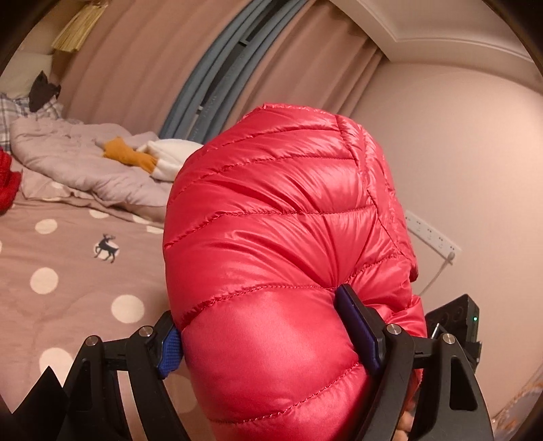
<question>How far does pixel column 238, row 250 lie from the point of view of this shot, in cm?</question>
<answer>8.8 cm</answer>
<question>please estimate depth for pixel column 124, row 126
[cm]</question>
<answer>100.2 cm</answer>
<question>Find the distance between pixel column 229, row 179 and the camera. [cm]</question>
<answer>10.9 cm</answer>
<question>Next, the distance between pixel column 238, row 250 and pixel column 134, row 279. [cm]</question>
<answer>40.1 cm</answer>
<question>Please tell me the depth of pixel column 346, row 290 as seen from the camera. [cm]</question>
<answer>9.5 cm</answer>
